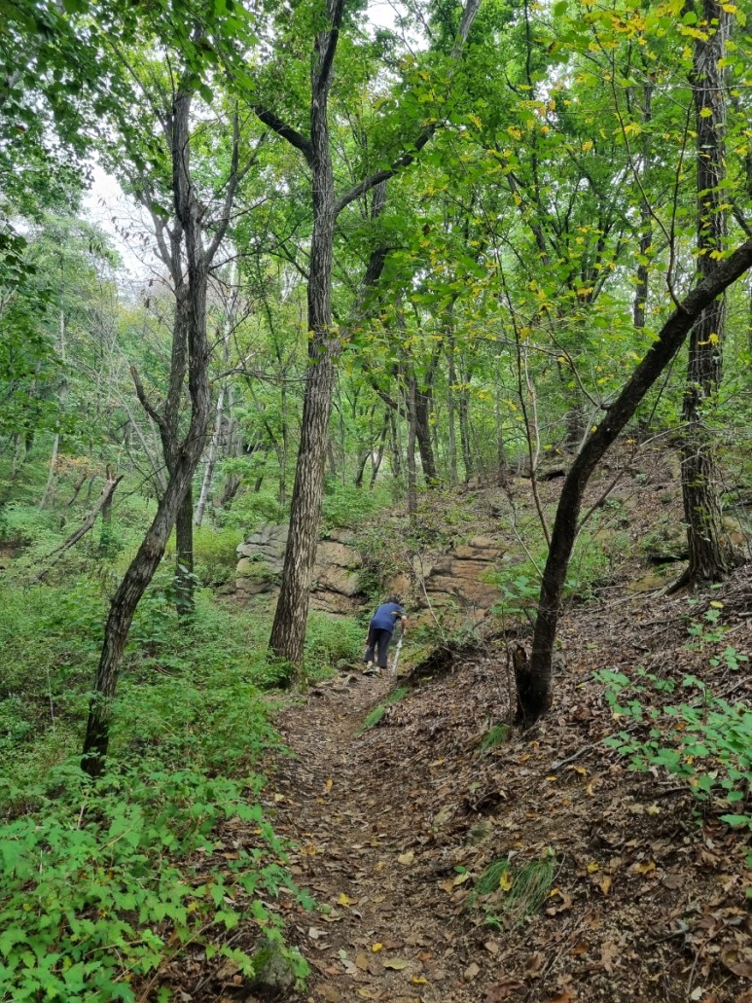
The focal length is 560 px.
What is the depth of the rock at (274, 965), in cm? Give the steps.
Edge pixels: (271, 941), (271, 999)
True size: about 29.4 cm
Size in the image = 999 - 941 = 58 px
Depth = focal length * true size / size in the image = 560 * 29.4 / 58 = 283.9 cm
